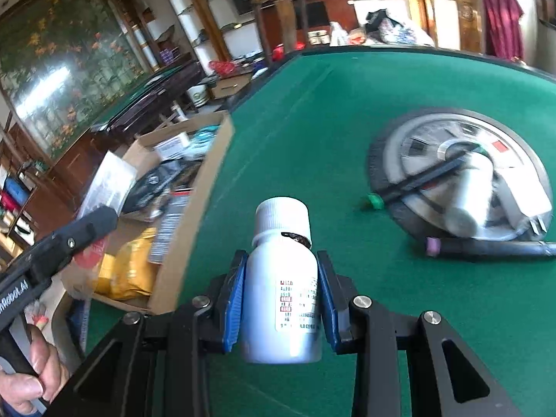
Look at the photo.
Moving the round metal disc toward the white pill bottle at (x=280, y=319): is that a move to the left or to the right in this view? -> left
With respect to the white pill bottle, does the round metal disc appear down or up in the frame? -> up
If the robot picked up the round metal disc and carried it to the white pill bottle, would that object end up farther from the camera or closer to it than where it started? -> closer
Is the width of the white pill bottle small enough for fingers that open to 6 cm? -> yes
